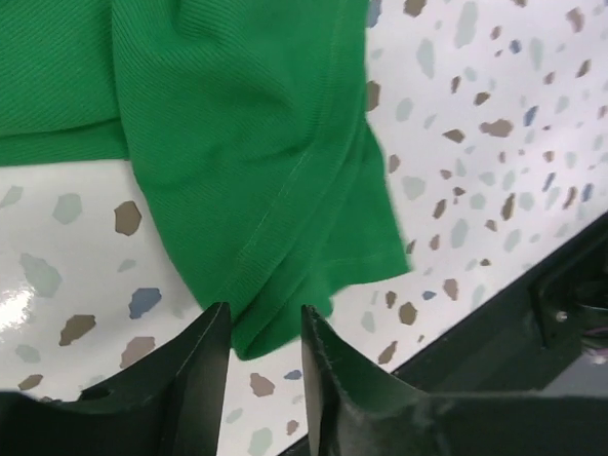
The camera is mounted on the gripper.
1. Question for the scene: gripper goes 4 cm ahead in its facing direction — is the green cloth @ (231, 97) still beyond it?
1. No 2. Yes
2.
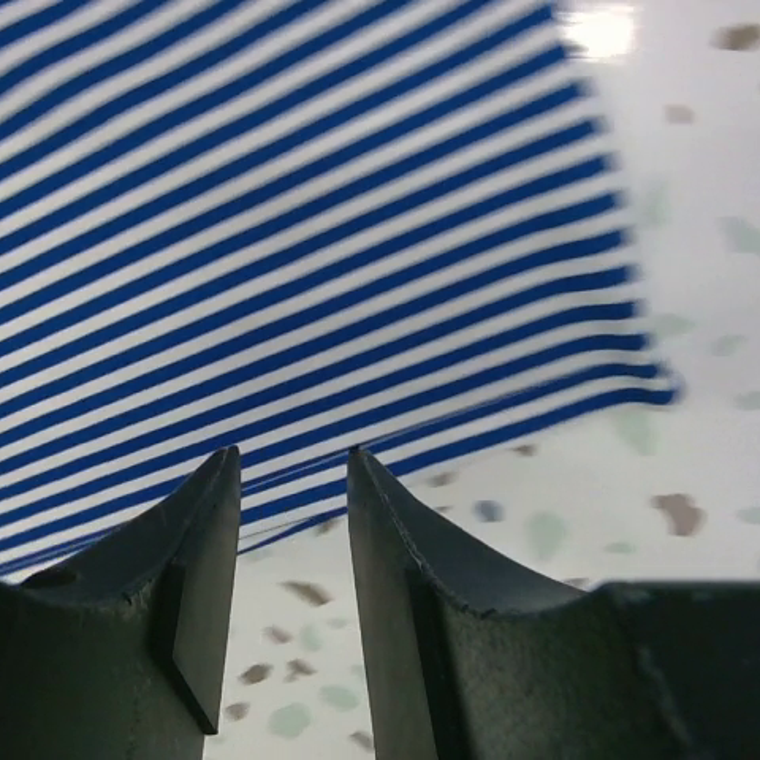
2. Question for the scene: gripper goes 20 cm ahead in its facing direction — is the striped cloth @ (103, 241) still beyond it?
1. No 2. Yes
1.
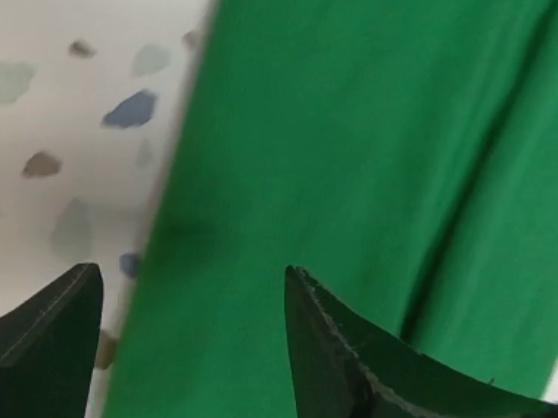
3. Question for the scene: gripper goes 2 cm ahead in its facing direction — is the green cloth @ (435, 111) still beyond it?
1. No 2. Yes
2.
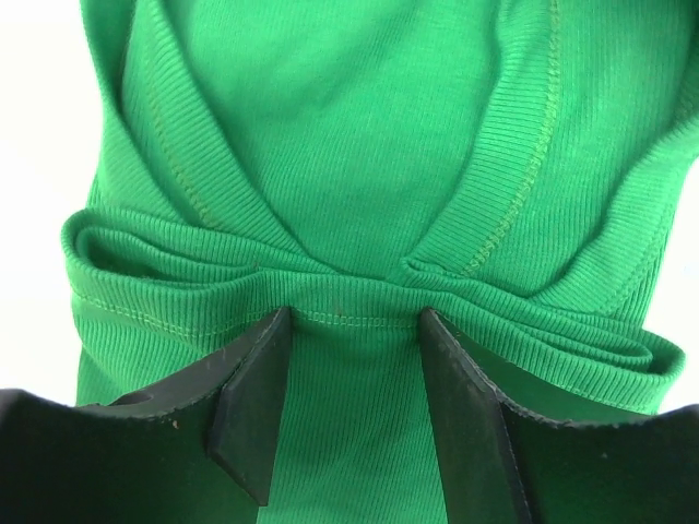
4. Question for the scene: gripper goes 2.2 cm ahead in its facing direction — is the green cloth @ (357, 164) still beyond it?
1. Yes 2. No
1.
